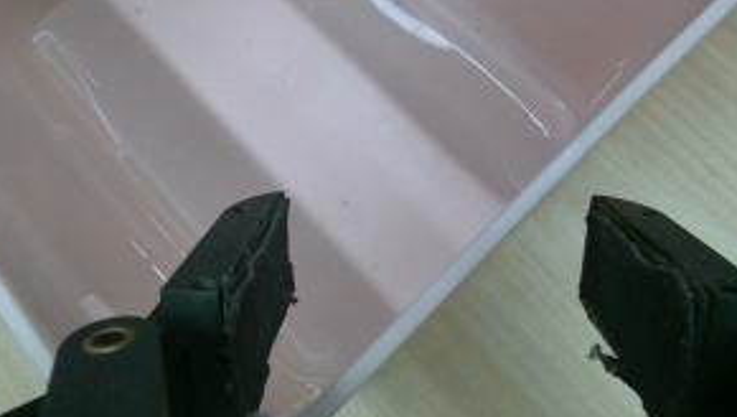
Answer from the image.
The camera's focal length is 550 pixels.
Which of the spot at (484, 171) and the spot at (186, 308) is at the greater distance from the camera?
The spot at (484, 171).

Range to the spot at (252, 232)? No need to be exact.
~9 centimeters.

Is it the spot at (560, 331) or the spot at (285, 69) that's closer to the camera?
The spot at (560, 331).

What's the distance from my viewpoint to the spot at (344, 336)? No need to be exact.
~20 centimeters.

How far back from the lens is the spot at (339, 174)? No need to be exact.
~21 centimeters.

